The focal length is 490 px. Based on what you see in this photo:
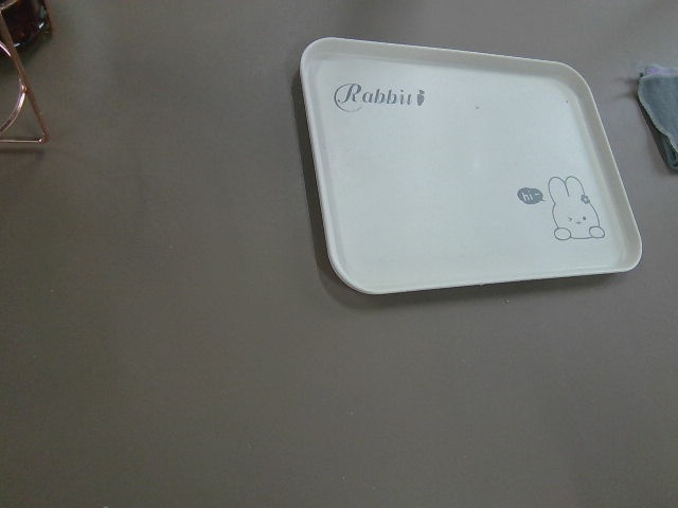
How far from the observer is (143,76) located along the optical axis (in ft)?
1.175

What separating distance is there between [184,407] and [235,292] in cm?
7.9

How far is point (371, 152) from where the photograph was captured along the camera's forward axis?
402mm

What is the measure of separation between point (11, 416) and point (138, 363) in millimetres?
70

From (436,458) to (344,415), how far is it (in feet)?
0.241

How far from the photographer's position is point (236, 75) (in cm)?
38.4

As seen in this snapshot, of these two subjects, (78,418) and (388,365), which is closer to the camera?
(78,418)

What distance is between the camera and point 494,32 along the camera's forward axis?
497mm

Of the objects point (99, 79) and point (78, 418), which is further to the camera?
point (99, 79)

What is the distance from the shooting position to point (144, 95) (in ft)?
1.161

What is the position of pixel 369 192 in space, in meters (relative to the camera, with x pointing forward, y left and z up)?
(0.390, -0.023, 0.051)

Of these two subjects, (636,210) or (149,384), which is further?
(636,210)

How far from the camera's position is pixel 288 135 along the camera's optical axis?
0.383 metres

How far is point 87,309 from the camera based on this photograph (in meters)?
0.300

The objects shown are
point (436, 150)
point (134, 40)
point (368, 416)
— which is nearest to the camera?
point (368, 416)

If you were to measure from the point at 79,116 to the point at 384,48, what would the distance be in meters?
0.252

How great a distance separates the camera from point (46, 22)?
33.4 cm

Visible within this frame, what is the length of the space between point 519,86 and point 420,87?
0.114 meters

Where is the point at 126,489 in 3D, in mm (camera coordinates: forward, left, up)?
(278, 120, -132)

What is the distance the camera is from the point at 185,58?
0.374m

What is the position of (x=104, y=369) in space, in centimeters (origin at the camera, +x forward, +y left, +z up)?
(29.3, 14.0, -6.7)

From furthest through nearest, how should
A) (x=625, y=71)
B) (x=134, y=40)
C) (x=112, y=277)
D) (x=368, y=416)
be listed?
(x=625, y=71) > (x=134, y=40) > (x=368, y=416) > (x=112, y=277)

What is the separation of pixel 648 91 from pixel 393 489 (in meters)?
0.504
